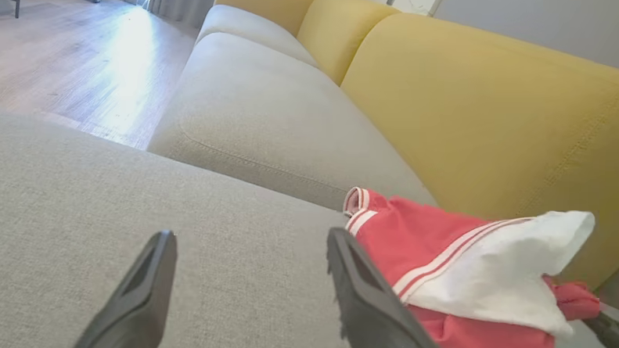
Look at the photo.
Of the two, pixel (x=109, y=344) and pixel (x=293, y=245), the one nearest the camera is pixel (x=109, y=344).
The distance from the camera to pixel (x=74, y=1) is 2547 mm.
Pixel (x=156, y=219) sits 305 mm from the camera.
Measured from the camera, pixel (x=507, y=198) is 729 mm away.
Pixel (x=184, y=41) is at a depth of 2822 mm.
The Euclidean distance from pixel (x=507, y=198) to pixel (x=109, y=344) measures 768 mm.
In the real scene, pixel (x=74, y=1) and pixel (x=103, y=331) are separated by 3211 mm, point to point.
